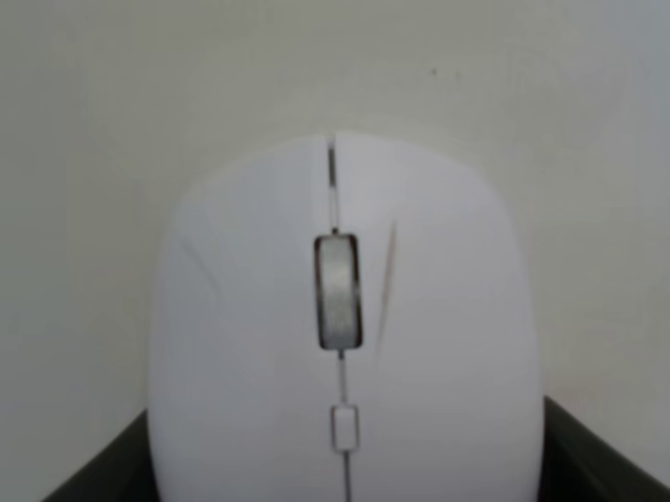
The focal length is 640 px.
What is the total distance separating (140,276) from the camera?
5.81 inches

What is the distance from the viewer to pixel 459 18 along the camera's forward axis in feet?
0.42

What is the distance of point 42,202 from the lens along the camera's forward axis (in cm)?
14.4

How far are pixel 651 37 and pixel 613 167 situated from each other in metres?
0.03

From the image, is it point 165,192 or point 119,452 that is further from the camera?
point 165,192

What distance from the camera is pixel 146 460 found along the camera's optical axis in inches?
4.09

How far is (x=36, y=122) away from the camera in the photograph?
13.8 centimetres

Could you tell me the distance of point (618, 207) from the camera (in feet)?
0.45

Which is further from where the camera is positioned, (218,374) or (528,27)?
(528,27)

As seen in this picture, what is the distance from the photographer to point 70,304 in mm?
151

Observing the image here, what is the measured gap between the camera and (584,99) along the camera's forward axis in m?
0.13

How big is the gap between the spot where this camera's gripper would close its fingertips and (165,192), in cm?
6.2

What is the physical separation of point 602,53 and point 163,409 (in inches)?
4.16

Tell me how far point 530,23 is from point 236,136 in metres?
0.06

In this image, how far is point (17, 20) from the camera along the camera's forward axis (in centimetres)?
13.2

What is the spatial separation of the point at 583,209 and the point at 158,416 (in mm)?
96

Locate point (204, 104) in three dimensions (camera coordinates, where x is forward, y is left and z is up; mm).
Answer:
(135, 28, 31)

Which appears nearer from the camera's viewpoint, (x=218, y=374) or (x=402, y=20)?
(x=218, y=374)

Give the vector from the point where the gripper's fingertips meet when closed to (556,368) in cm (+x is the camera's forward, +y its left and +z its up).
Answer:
(2.9, -4.8, 0.3)

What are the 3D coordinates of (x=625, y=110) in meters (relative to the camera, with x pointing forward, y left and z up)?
(0.131, -0.059, 0.029)

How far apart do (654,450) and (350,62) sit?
11.6cm

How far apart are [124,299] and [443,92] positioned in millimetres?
86

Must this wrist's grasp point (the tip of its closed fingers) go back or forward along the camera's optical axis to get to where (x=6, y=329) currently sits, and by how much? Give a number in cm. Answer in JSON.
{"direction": "forward", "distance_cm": 3.3}

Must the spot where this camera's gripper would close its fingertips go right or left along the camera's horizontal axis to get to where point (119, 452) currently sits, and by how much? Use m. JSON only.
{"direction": "left", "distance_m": 0.036}

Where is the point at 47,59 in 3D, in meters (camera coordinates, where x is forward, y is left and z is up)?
(0.134, 0.060, 0.040)
